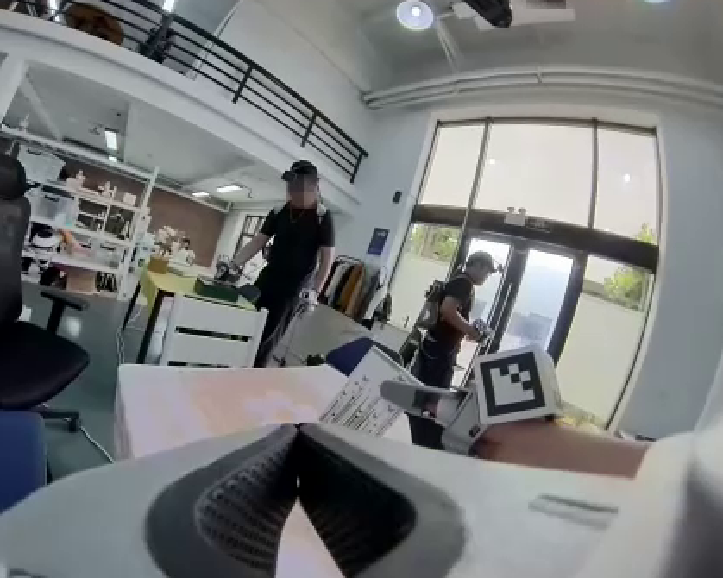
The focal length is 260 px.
- distance from camera to the point at column 515, row 245 (m)?
- 3.49 meters
- what depth is the point at column 344, row 78 at
Measure in m.
- 4.29 meters
- Does the camera see the point at column 175, row 119 from a shorter distance than the point at column 452, row 264?
- Yes
- What depth would a depth sensor at the camera report for the point at column 178, row 421 (m)?
- 0.34 meters
- Estimate depth: the point at column 275, row 95. Measure in m.
- 3.26 meters
- distance from camera to the point at column 102, row 294 (m)?
- 2.36 meters
